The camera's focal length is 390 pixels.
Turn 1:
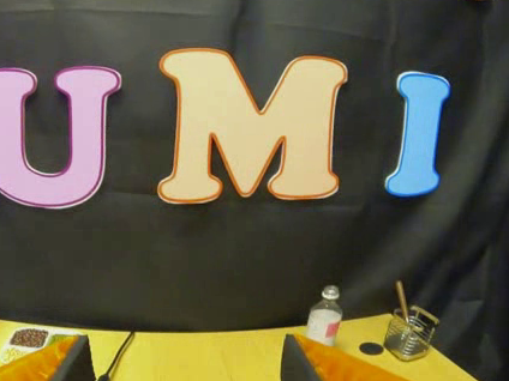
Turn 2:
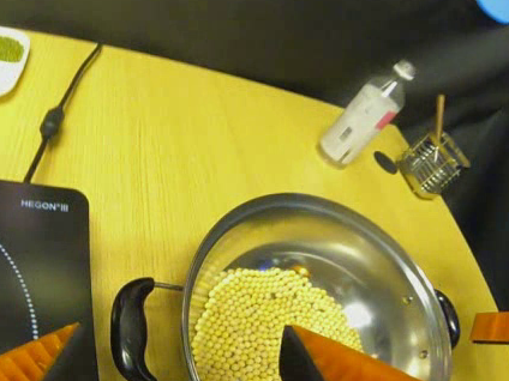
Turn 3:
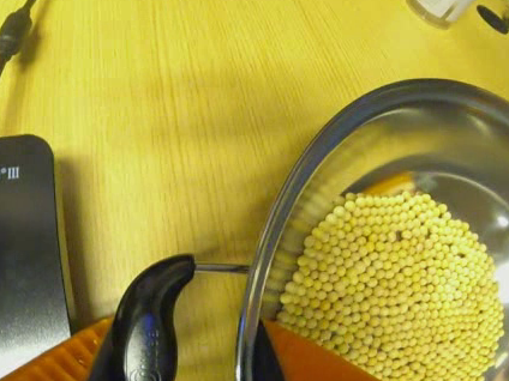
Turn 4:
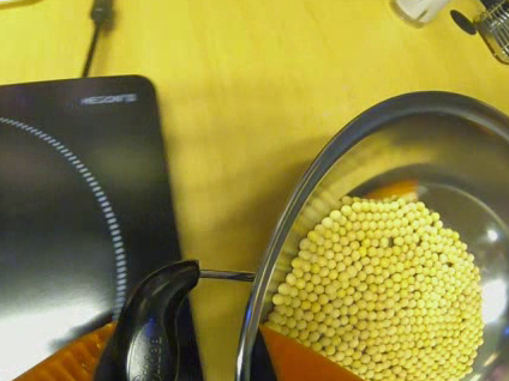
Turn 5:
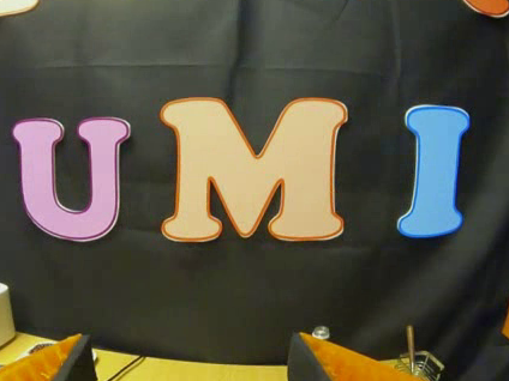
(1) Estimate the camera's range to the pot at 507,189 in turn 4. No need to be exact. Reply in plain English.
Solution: In camera coordinates, the pot at 507,189 in turn 4 has a depth of 219 millimetres.
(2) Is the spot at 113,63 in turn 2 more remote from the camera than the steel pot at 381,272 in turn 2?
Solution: yes
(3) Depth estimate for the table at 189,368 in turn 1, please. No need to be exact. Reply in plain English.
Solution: Judging by eye, the table at 189,368 in turn 1 is 641 millimetres from the camera.
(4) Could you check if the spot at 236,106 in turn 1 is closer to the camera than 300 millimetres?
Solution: no
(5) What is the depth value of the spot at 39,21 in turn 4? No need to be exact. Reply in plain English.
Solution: The spot at 39,21 in turn 4 has a depth from the camera of 279 millimetres.
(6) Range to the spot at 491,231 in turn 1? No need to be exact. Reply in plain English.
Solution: Relative to the camera, the spot at 491,231 in turn 1 sits at a depth of 899 millimetres.
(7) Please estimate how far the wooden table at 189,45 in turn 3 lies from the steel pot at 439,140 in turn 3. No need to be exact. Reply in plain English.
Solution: Measured in 3D, the distance from the wooden table at 189,45 in turn 3 to the steel pot at 439,140 in turn 3 is 180 millimetres.
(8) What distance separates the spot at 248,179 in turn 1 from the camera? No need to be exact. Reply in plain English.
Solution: The distance from the camera to the spot at 248,179 in turn 1 is 696 millimetres.
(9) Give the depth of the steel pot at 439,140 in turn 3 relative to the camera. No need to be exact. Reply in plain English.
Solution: The camera depth at the steel pot at 439,140 in turn 3 is 204 millimetres.
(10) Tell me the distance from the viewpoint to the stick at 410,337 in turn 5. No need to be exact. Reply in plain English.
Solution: The stick at 410,337 in turn 5 is at a depth of 666 millimetres.
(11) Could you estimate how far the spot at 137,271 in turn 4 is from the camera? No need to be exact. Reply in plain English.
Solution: Along the camera's viewing axis, the spot at 137,271 in turn 4 is 203 millimetres out.
